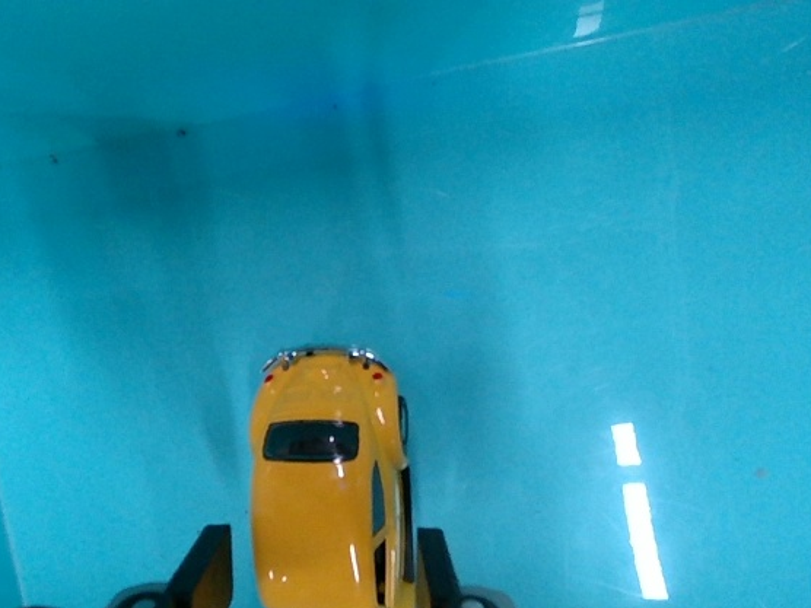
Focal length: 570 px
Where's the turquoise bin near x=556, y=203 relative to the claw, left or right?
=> right
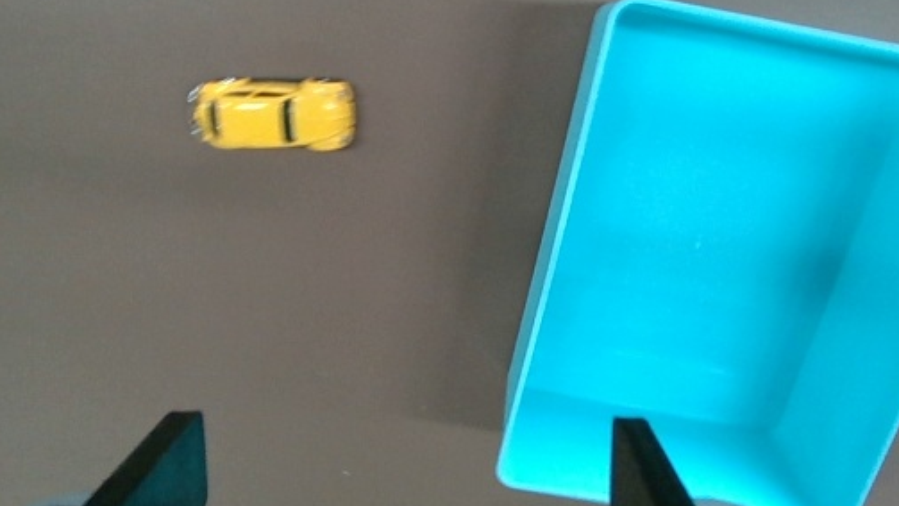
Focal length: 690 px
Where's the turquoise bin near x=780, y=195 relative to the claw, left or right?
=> right
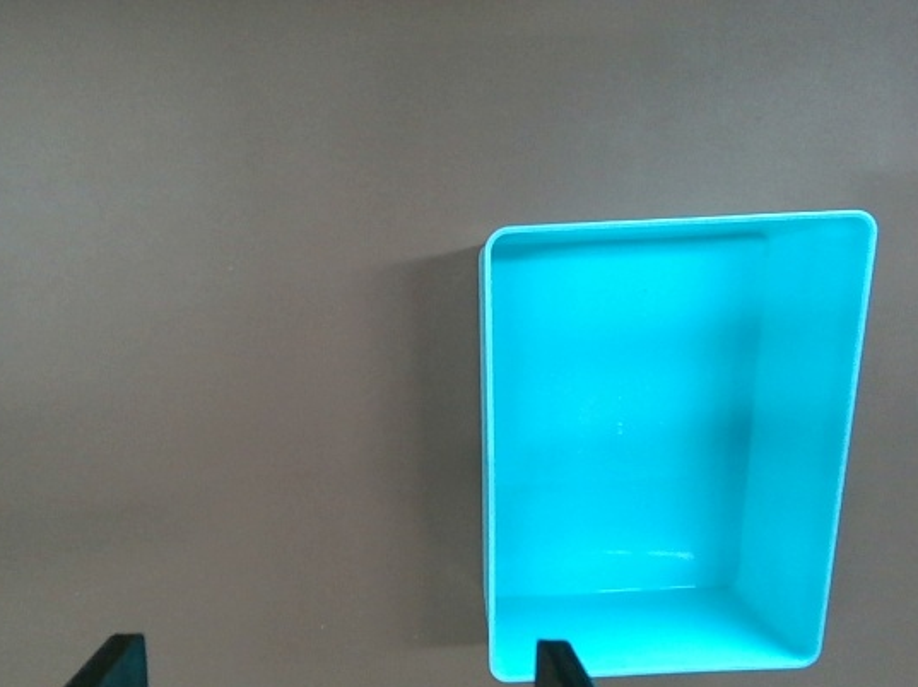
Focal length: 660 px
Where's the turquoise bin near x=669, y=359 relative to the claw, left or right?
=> right
